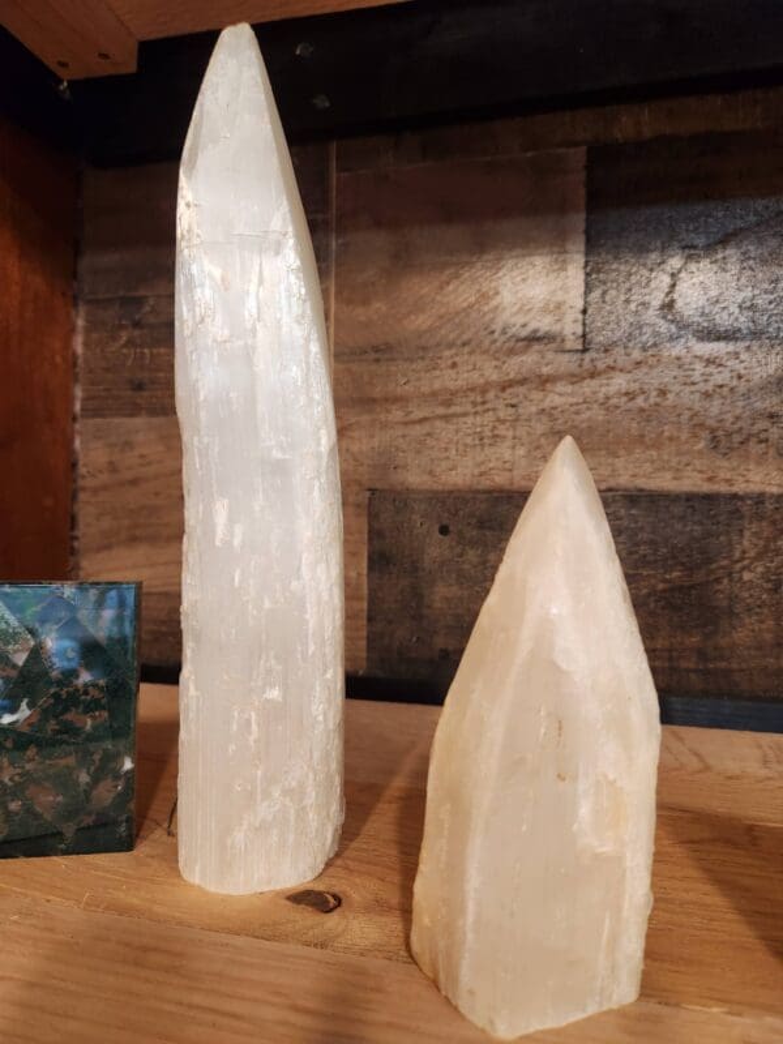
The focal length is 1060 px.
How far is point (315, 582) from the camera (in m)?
0.305
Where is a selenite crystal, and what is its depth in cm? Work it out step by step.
Position in the image: (255, 501)
Endpoints: (242, 25), (268, 886)
Size in pixels = sqrt((268 - 242)^2 + (886 - 25)^2) = 861 px
Actual size: about 24.5 cm
Depth = focal length * actual size / size in pixels = 1060 * 24.5 / 861 = 30.2 cm
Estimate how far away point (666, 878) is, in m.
0.307
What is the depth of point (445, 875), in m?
0.258
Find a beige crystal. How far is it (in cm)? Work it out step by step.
Position in the image: (542, 782)
Endpoints: (521, 1032), (573, 443)
Size in pixels = sqrt((573 - 521)^2 + (1032 - 443)^2) = 591 px
Actual size: about 14.0 cm
Depth = focal length * actual size / size in pixels = 1060 * 14.0 / 591 = 25.1 cm
